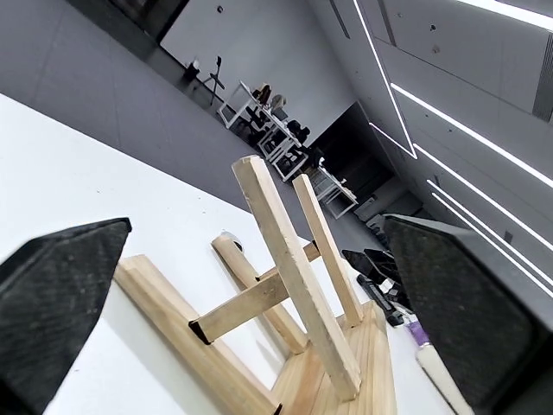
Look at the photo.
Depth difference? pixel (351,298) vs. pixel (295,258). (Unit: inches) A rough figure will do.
6 inches.

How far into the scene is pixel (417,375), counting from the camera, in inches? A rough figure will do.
26 inches.

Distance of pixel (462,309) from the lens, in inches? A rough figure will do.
3 inches.

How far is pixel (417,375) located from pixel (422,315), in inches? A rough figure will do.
30 inches.

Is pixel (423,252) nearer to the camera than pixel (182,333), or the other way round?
Pixel (423,252).

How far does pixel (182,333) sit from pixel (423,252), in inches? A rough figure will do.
8 inches.

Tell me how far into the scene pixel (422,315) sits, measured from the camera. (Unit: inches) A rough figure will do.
3 inches.

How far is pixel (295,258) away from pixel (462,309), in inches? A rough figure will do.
5 inches.

